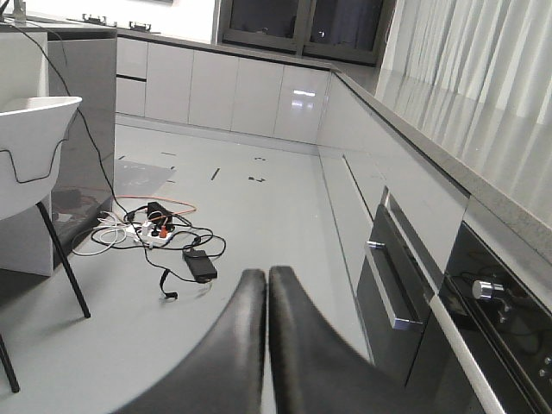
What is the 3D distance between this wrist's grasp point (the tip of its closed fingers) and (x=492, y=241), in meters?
0.725

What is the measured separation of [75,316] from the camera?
1501 millimetres

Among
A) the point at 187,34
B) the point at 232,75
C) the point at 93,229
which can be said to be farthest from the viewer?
the point at 187,34

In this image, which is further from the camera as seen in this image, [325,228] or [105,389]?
[325,228]

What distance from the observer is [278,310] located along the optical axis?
94 millimetres

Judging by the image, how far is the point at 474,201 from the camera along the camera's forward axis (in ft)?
2.665

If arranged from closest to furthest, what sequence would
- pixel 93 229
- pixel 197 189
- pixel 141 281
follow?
pixel 141 281
pixel 93 229
pixel 197 189

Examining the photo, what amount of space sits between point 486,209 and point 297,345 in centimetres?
78.6

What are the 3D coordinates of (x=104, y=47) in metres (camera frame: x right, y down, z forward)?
(-0.698, -0.611, 1.862)

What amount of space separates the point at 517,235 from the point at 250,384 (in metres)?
0.714

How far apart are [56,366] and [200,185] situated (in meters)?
1.632

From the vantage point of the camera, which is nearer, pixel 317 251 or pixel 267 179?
pixel 317 251

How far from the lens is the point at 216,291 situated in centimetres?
175.0

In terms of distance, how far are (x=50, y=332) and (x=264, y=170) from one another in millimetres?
2129

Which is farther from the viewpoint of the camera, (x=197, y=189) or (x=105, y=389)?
(x=197, y=189)

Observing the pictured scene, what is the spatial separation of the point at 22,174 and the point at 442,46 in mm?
2711

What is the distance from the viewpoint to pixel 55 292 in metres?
1.604

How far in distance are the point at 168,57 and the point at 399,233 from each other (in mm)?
3070

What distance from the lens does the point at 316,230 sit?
2.435m

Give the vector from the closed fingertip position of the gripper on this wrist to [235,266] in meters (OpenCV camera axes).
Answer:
(-0.141, 0.328, 1.823)

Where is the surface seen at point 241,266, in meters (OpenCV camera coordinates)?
(-0.110, 0.357, 1.960)

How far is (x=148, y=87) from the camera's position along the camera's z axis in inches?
151.74

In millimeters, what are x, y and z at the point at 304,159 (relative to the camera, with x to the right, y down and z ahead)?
(338, -253, 3763)

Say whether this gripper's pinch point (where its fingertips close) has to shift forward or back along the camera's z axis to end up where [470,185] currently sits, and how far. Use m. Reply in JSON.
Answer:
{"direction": "forward", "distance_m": 0.700}

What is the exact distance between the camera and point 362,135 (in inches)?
77.15

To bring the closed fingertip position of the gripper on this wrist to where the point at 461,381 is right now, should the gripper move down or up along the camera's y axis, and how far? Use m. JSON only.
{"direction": "down", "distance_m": 0.318}

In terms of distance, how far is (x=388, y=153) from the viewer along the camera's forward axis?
1.480 m
